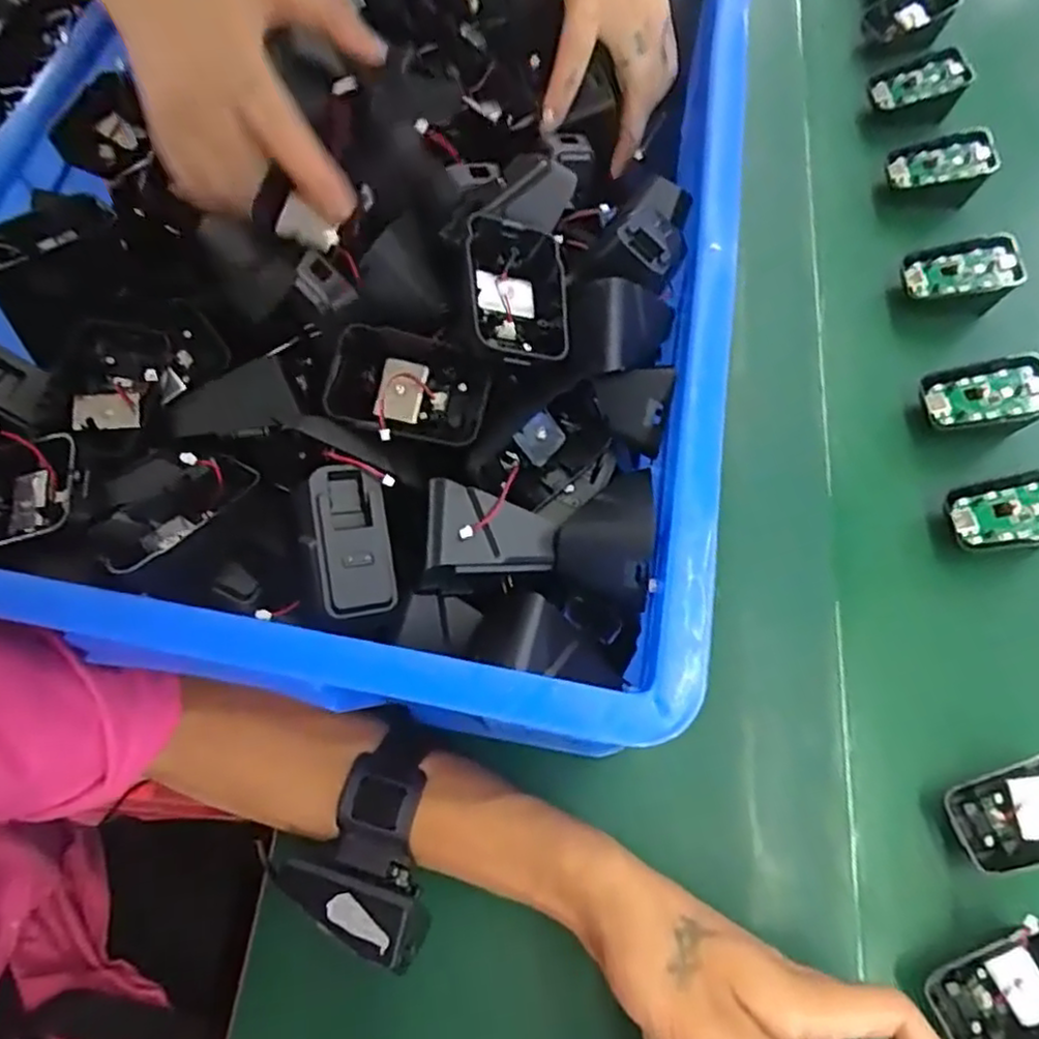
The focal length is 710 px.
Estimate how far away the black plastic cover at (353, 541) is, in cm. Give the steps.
Endpoints: (340, 465), (363, 616)
True size ≈ 6.3 cm
Size in the image = √((363 − 340)² + (616 − 465)²) = 153 px
Distance = focal length × true size / size in the image = 710 × 6.3 / 153 = 29.2 cm
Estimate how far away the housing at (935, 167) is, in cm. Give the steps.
Endpoints: (887, 189), (999, 157)
True size ≈ 8.8 cm
Size in the image = √((999 − 887)² + (189 − 157)²) = 116 px
Distance = focal length × true size / size in the image = 710 × 8.8 / 116 = 53.9 cm
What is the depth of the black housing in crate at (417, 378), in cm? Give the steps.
Endpoints: (329, 365), (487, 405)
True size ≈ 7.4 cm
Size in the image = √((487 − 329)² + (405 − 365)²) = 163 px
Distance = focal length × true size / size in the image = 710 × 7.4 / 163 = 32.2 cm
